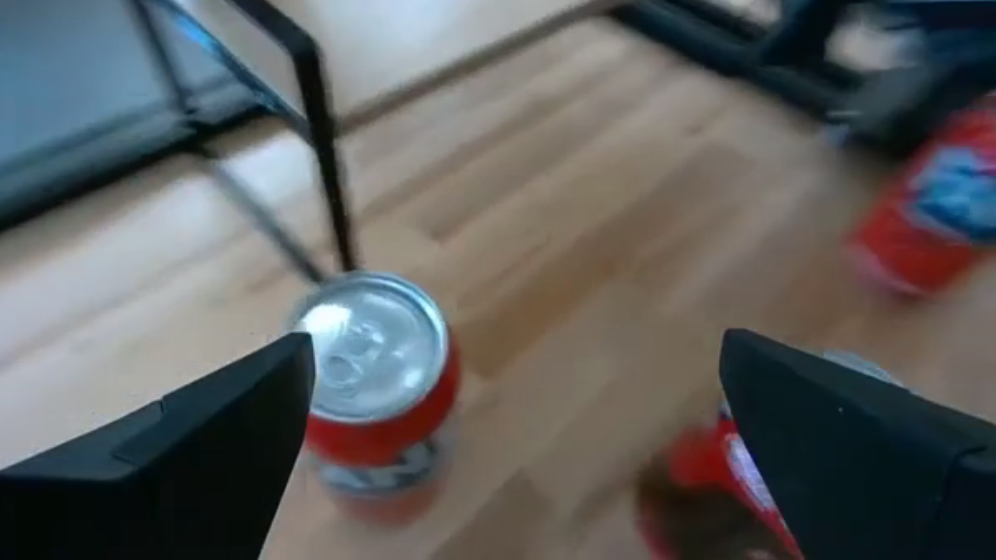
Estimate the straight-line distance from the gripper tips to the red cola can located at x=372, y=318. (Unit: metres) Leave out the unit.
0.081
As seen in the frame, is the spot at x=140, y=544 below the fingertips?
yes
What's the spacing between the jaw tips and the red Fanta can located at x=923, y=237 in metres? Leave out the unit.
0.325
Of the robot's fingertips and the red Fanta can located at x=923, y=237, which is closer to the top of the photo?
the red Fanta can located at x=923, y=237
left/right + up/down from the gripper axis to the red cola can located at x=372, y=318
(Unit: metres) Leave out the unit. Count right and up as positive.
(-0.043, -0.022)
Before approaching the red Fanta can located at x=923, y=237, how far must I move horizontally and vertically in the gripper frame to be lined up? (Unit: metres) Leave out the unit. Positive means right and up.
(0.253, -0.035)
